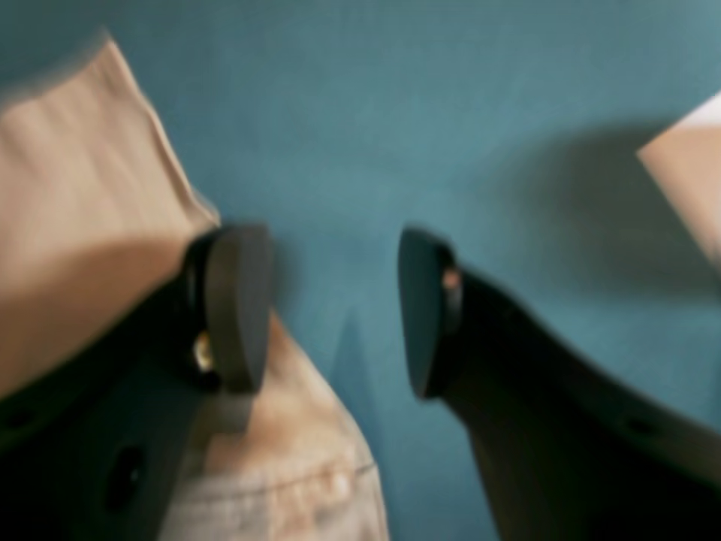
The spot at pixel <555, 34> is how far from the camera?
Answer: 16.7 cm
The sleeve at <16, 248> is how far from the camera?
Answer: 13.6 cm
The spot at pixel <121, 221> is how far from the camera?
Answer: 14.3 cm
The spot at pixel <304, 55> is how far from the camera?
Answer: 15.4 cm
The spot at pixel <310, 500> is how far from the camera?
Answer: 14.5 cm
The spot at pixel <179, 56> is how far from the camera?
Answer: 14.7 cm
What's the range from the camera to the spot at pixel <117, 112>?
Answer: 14.3 cm
Does the spot at pixel <297, 84> sit beyond the 33 cm mark from the camera?
Answer: No
